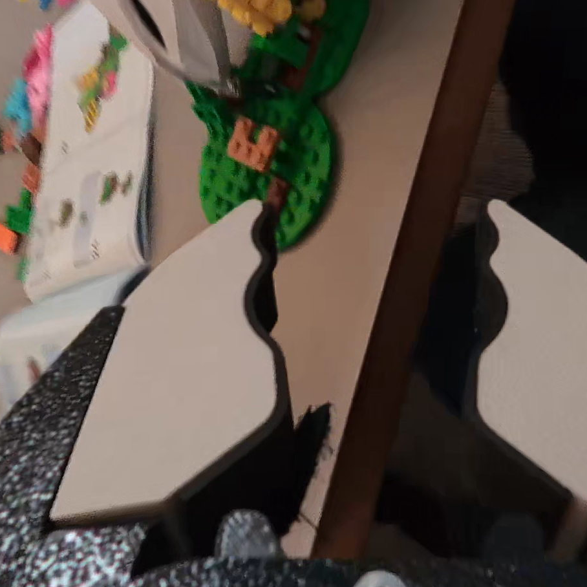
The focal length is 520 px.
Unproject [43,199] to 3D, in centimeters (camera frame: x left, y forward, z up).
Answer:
(15.5, 35.9, 6.3)

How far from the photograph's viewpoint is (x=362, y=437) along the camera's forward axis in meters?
0.18

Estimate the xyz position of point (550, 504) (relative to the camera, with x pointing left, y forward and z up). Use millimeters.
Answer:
(-32, 63, -26)

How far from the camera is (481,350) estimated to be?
29.8 cm

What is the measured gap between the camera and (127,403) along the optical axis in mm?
80

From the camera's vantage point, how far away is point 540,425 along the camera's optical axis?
6.9cm

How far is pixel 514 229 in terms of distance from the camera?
0.11m

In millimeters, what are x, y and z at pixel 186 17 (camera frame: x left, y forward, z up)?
(35, 177, 95)

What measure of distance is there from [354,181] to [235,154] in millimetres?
54

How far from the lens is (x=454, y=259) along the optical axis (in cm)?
33.6

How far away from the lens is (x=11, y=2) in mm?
469

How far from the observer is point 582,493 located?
0.06 meters

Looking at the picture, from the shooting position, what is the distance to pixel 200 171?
24.8cm
